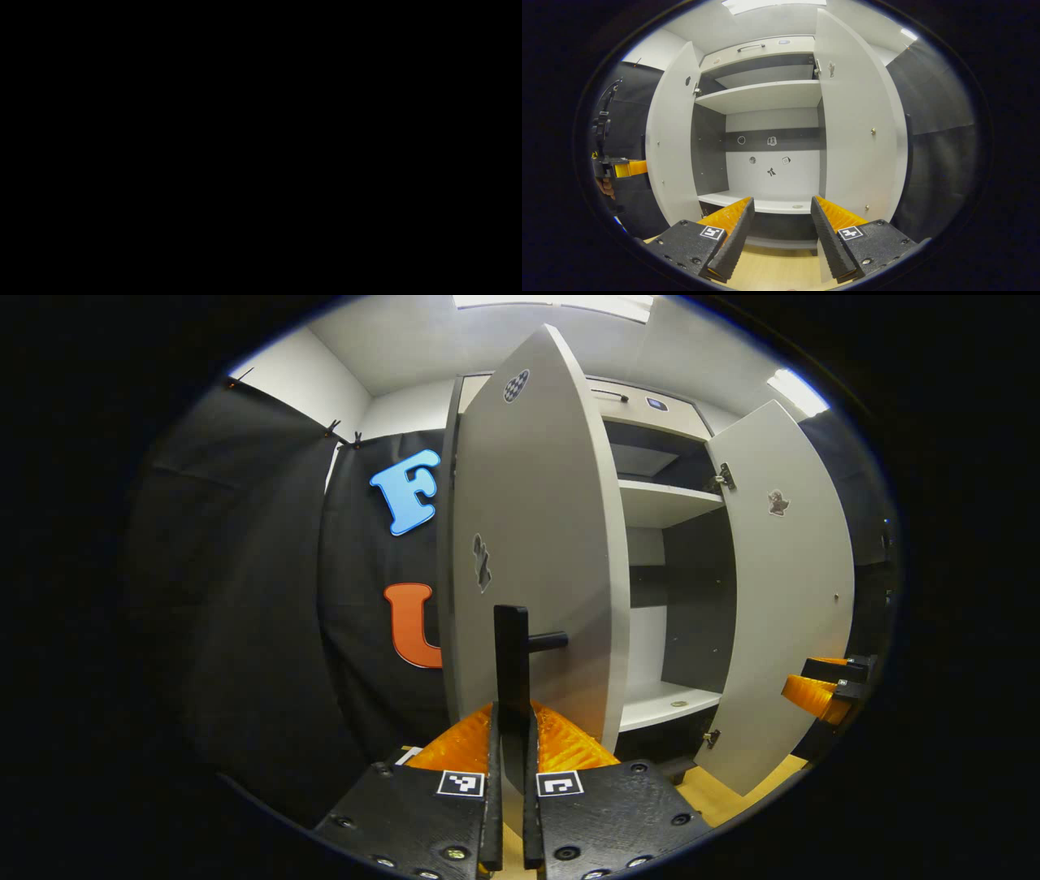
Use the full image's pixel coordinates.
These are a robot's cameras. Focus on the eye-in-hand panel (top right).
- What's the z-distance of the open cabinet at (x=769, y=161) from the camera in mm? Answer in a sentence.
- It's 665 millimetres away.
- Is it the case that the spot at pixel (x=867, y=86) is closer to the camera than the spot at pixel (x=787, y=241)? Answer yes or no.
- Yes.
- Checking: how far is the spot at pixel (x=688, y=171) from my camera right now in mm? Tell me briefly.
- Looks like 391 millimetres.
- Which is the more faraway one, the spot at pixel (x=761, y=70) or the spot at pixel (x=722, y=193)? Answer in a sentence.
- The farther one is the spot at pixel (x=722, y=193).
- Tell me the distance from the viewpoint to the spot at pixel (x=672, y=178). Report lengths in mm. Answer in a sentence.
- I'd say 307 millimetres.
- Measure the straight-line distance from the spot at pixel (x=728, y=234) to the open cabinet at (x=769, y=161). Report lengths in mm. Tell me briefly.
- approx 596 millimetres
